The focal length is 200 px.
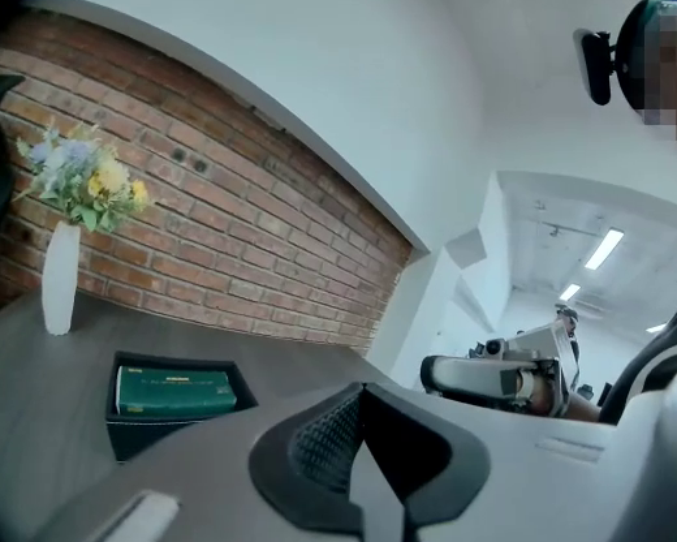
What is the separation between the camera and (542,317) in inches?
121.27

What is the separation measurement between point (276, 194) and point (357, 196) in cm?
34.1

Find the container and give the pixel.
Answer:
(152, 433)

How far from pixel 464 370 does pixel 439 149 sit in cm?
108.1

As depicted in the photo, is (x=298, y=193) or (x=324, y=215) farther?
(x=324, y=215)

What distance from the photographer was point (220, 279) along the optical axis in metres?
0.571

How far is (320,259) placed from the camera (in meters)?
0.774

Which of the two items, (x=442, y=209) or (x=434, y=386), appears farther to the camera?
(x=442, y=209)

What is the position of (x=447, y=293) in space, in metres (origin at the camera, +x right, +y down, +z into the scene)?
(0.691, 0.137, 1.130)

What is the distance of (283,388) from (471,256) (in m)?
1.234

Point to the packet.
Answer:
(177, 388)

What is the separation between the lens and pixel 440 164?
2.836 feet

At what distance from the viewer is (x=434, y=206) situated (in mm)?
898

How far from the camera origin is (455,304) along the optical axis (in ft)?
6.021

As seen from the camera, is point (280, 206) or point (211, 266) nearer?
point (211, 266)

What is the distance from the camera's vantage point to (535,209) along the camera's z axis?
69.04 inches

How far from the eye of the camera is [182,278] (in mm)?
502

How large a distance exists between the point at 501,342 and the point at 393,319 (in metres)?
0.906

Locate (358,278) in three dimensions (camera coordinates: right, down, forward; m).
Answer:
(0.094, 0.033, 0.917)
